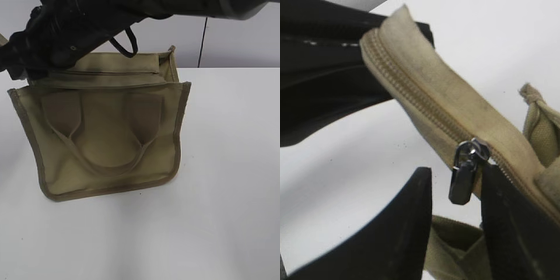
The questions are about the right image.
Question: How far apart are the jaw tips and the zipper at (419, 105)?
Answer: The zipper at (419, 105) is 41 millimetres away.

